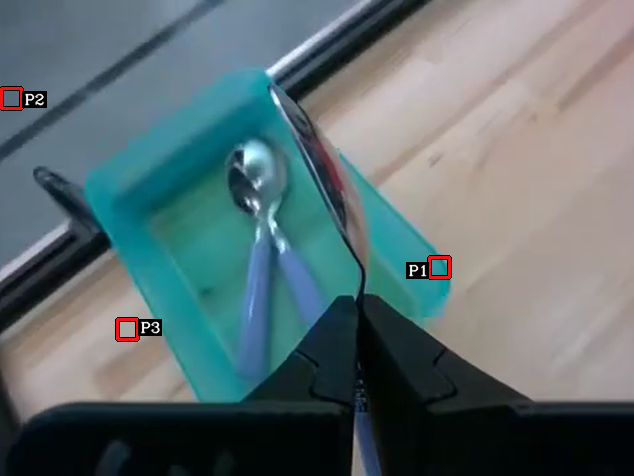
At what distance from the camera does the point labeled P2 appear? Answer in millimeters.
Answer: Maybe 1692 millimeters.
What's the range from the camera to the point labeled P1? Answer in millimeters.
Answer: The camera is 205 millimeters from the point labeled P1.
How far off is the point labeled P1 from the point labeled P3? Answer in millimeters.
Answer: It's about 204 millimeters.
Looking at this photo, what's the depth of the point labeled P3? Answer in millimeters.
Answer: About 282 millimeters.
